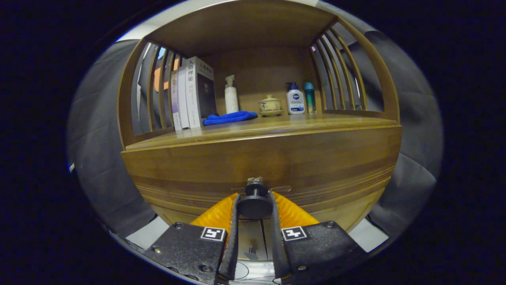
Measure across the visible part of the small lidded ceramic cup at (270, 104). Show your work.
Actual span: about 7.5 cm
Endpoints: (258, 106), (281, 104)
Apparent span = sqrt((281 - 258)^2 + (106 - 104)^2) = 23 px
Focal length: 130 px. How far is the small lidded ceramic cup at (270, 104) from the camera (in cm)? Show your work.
Distance = focal length * actual span / apparent span = 130 * 7.5 / 23 = 42.4 cm
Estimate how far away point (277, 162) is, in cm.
14.0
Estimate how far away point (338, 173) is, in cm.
14.2
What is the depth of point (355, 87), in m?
0.222
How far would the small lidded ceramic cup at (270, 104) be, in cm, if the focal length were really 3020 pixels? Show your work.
Distance = focal length * actual span / apparent span = 3020 * 7.5 / 23 = 984.8 cm
